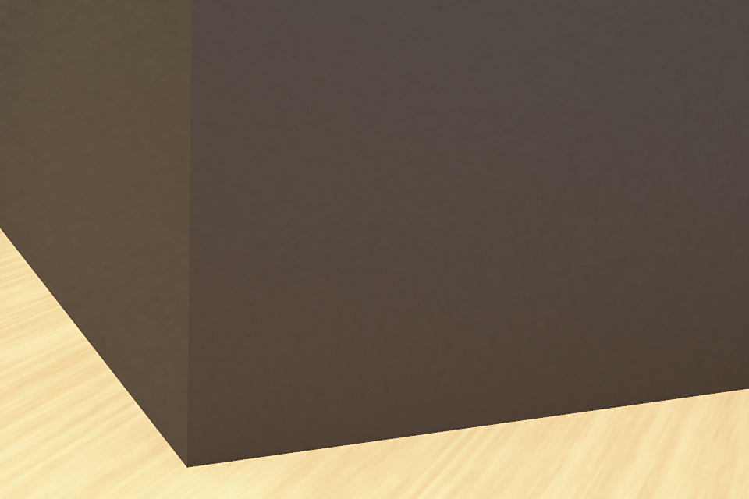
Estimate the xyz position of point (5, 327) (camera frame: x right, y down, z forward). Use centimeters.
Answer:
(-8.9, 1.9, 31.8)

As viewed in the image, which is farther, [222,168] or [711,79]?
[711,79]

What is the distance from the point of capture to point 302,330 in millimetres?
246

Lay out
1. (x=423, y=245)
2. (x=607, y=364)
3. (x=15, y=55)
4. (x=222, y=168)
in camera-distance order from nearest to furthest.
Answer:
(x=222, y=168)
(x=423, y=245)
(x=607, y=364)
(x=15, y=55)

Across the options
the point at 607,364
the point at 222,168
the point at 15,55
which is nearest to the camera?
the point at 222,168

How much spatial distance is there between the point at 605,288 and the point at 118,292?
0.338 feet

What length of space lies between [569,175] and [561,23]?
0.03 m

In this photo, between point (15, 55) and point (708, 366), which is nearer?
point (708, 366)

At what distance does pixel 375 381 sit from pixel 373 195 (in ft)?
0.12

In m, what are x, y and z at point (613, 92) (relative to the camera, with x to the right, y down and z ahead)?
(0.048, -0.031, 0.263)

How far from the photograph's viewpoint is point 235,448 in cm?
24.6

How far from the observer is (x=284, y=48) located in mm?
231

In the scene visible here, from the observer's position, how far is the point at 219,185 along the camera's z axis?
232 mm

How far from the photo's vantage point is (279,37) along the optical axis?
0.23 m

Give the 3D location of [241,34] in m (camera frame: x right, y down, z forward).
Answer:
(-0.023, -0.037, 0.227)

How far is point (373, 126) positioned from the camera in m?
0.24

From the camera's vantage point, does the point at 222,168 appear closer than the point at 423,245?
Yes

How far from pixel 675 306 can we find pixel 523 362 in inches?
1.51

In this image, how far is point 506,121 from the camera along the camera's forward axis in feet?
0.83

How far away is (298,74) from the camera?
0.766ft

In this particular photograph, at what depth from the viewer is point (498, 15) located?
9.76 inches

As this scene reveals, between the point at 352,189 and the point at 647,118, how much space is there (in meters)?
0.07

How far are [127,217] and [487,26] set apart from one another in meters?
0.08
